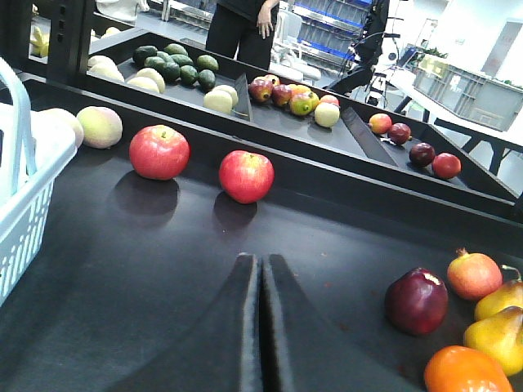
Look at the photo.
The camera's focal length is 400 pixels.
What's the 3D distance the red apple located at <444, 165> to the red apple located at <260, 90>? Between the red apple located at <444, 165> and the red apple located at <260, 90>, the distance is 0.620 metres.
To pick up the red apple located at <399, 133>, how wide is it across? The estimated width of the red apple located at <399, 133> is 0.072 metres.
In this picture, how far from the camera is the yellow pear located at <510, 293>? The yellow pear located at <510, 293> has a depth from the camera of 0.581 metres.
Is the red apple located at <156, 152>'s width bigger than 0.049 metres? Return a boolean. True
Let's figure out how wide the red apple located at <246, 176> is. A gripper closing on the red apple located at <246, 176> needs an opening of about 0.095 metres.
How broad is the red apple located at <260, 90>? A grasp on the red apple located at <260, 90> requires a jaw opening of about 0.080 metres.
